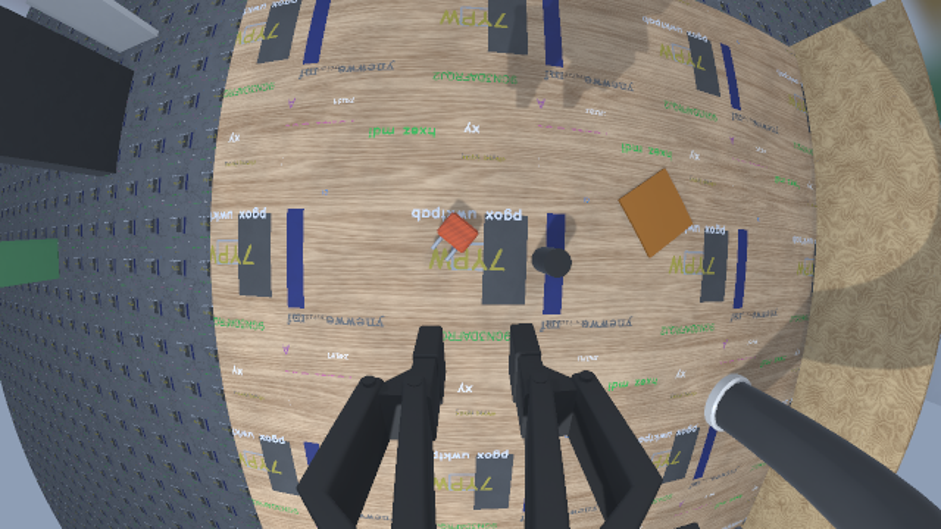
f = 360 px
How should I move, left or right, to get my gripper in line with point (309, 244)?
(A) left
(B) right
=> (A) left
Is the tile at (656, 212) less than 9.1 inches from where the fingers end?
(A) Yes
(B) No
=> (B) No
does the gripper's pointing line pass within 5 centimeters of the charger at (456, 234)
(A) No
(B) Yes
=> (B) Yes
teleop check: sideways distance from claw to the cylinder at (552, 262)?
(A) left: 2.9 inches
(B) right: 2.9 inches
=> (B) right: 2.9 inches
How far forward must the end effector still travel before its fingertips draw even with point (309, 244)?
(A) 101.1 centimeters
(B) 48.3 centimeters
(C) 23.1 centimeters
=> (C) 23.1 centimeters
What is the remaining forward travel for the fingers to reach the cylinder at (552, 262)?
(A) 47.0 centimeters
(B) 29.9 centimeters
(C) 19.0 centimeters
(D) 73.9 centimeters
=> (C) 19.0 centimeters
